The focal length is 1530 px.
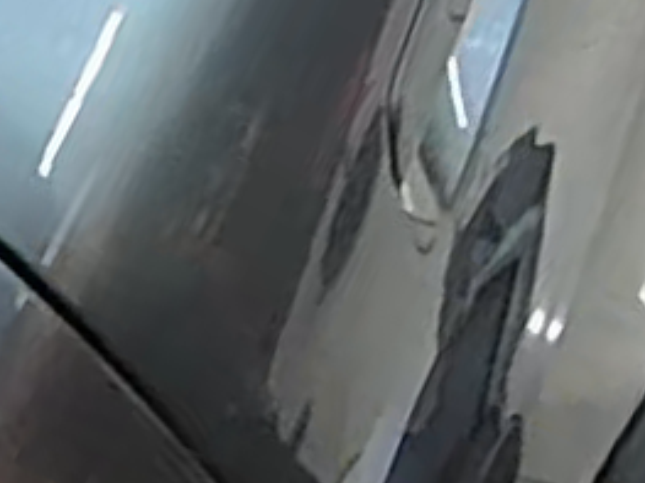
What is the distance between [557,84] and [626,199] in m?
0.178

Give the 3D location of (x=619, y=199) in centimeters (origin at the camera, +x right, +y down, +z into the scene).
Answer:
(39.0, -5.4, 199.2)

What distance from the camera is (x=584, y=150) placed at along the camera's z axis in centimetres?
198.2

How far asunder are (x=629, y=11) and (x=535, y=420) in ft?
1.974

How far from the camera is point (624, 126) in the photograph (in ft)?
6.458

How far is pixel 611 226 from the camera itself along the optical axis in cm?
200.2

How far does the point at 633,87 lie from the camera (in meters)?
1.947

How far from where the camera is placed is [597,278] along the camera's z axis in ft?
6.593

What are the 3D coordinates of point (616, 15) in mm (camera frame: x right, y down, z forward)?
(375, -288, 1926)

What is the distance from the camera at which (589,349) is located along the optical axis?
5.273 ft

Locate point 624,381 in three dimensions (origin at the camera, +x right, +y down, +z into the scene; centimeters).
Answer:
(31.8, 14.7, 160.4)

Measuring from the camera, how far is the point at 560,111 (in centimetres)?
197.5

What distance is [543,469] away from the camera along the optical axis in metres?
1.590

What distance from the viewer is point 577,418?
1.596 meters
